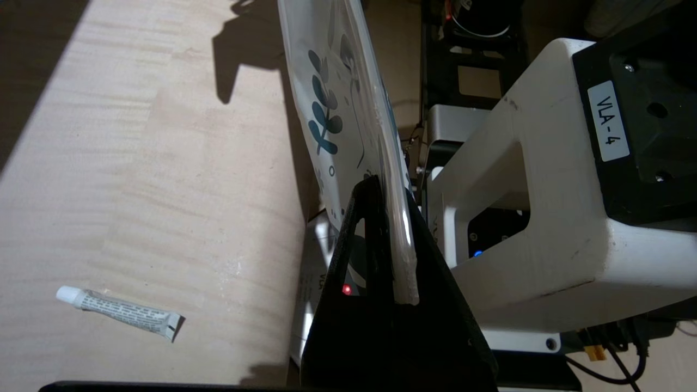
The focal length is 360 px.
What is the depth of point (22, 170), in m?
0.24
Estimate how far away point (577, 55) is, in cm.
17.9
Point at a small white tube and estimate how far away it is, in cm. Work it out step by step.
Position in the image: (156, 320)
Opposite edges: (61, 287), (177, 328)
Size in pixels = sqrt((177 - 61)^2 + (328 - 287)^2) = 123 px
True size ≈ 7.2 cm
Depth = focal length * true size / size in pixels = 360 * 7.2 / 123 = 21.1 cm
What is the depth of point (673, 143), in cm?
14.6
